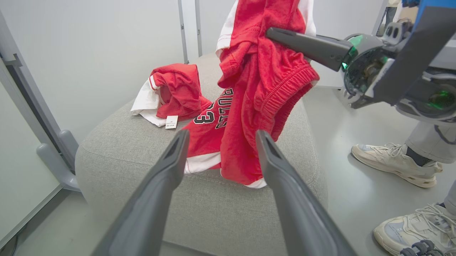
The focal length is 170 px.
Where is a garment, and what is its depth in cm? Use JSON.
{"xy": [170, 97], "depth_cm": 39.0}
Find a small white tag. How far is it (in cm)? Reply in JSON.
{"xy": [171, 118], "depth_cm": 37.9}
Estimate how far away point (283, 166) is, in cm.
7.4
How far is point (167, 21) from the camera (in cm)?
110.0
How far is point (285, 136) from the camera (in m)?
0.360
